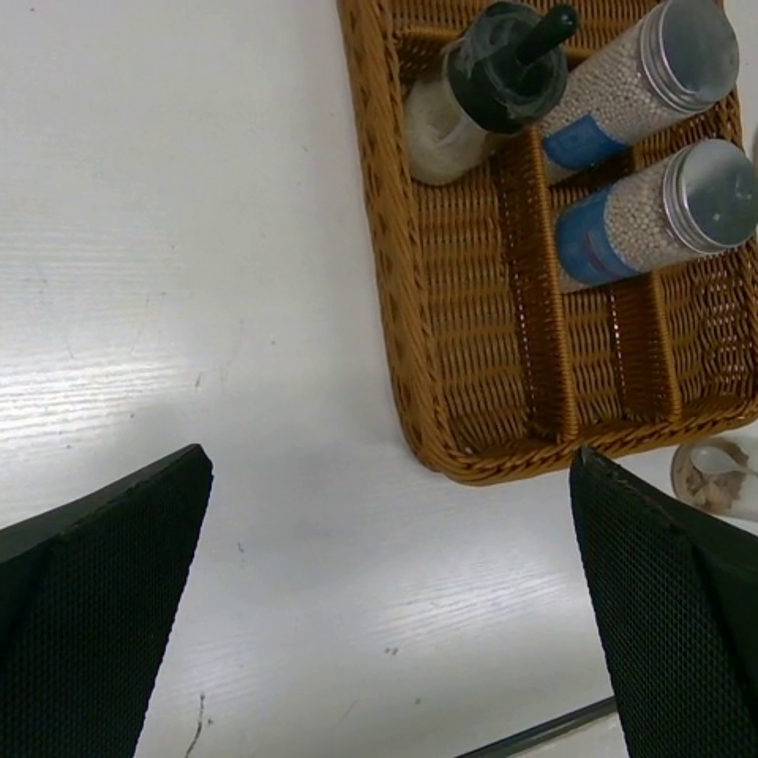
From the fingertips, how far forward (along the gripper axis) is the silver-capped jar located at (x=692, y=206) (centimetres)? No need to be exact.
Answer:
19cm
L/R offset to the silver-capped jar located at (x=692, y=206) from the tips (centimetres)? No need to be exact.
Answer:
right: 15cm
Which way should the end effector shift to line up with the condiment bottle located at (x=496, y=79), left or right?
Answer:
right
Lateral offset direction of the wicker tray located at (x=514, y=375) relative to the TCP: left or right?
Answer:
right
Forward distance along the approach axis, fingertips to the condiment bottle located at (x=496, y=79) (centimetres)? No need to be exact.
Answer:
24cm
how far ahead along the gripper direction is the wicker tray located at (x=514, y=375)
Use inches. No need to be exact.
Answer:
8in
